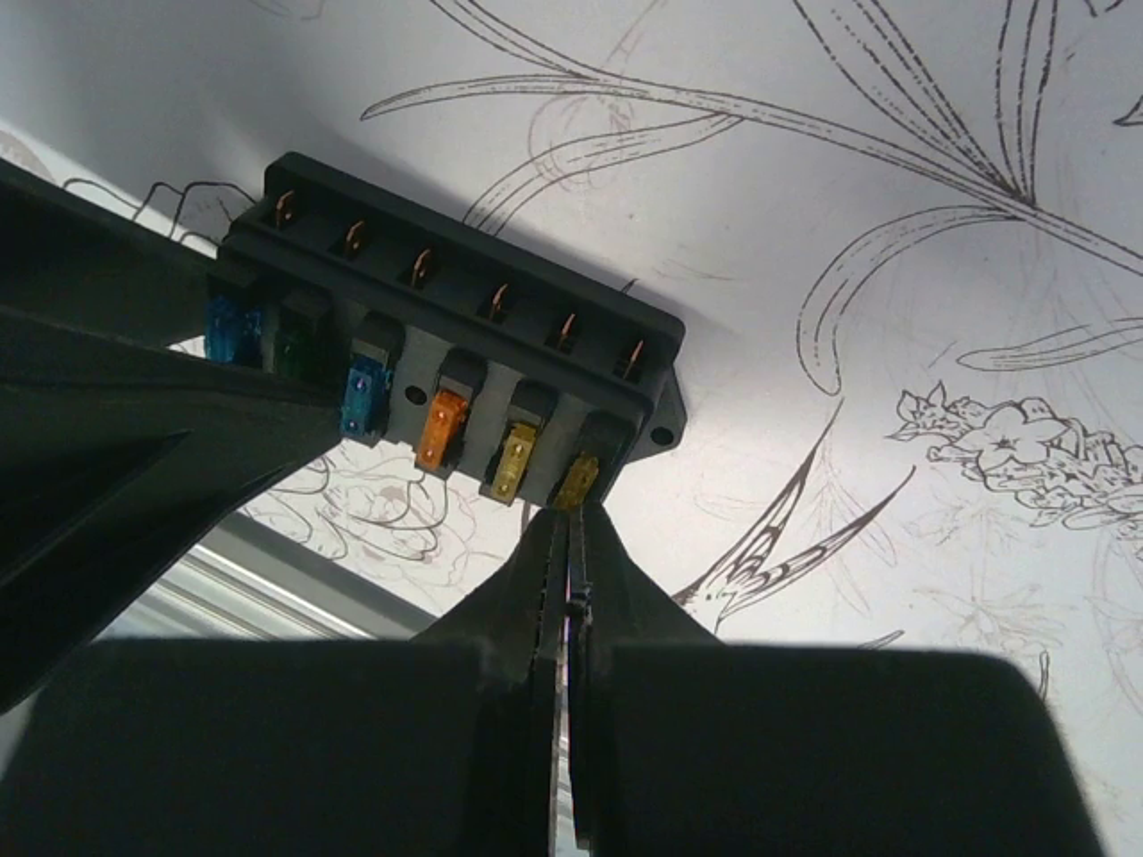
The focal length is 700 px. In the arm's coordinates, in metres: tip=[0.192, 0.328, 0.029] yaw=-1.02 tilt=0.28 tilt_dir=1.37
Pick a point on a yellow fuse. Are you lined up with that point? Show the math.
Yellow fuse: pixel (522, 438)
Going straight down, the gripper lands at: (560, 486)
Error right in the image ≈ -0.005 m
Error up in the image ≈ 0.018 m
Image right, in the arm's axes = (cos(yaw), sin(yaw)) = (cos(-1.02), sin(-1.02)) = (0.523, -0.852)
Image up, in the arm's axes = (-sin(yaw), cos(yaw)) = (0.852, 0.523)
Move = error right * image right + error up * image up = -0.005 * (0.523, -0.852) + 0.018 * (0.852, 0.523) = (0.013, 0.014) m
Goal = tip + move = (0.192, 0.328) + (0.013, 0.014) = (0.205, 0.342) m
Length of the move = sqrt(0.013^2 + 0.014^2) = 0.019 m
Lined up (within 0.02 m)? 0.019 < 0.02, so yes
